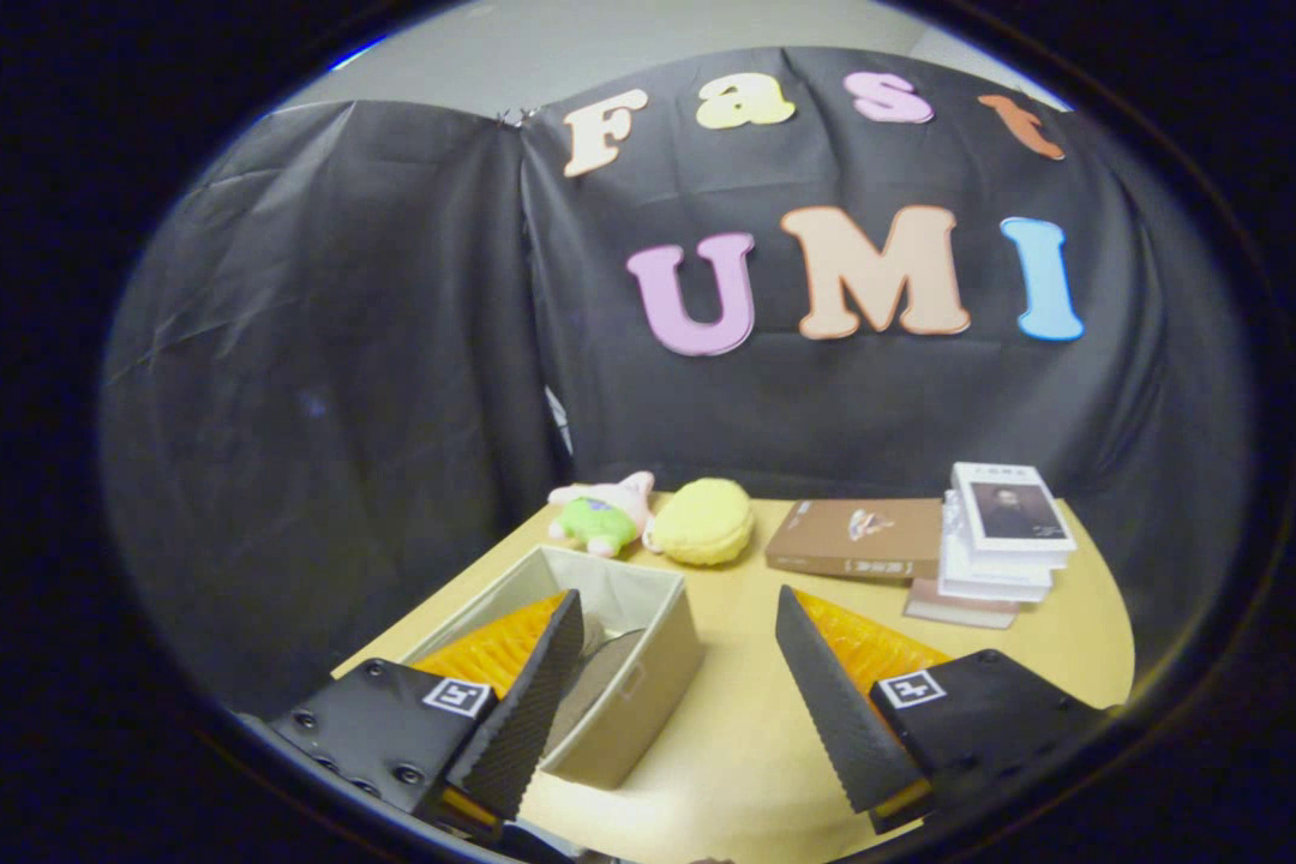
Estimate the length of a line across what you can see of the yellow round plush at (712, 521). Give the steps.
Actual span: about 16.0 cm
Edges: (654, 521), (753, 521)
Apparent span = 753 - 654 = 99 px
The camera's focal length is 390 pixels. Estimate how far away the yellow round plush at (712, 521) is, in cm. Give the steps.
Depth = focal length * actual span / apparent span = 390 * 16.0 / 99 = 63.0 cm
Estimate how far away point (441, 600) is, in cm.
60.2
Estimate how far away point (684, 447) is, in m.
1.037
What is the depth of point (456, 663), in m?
0.083
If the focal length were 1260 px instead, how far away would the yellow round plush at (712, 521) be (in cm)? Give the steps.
Depth = focal length * actual span / apparent span = 1260 * 16.0 / 99 = 203.6 cm
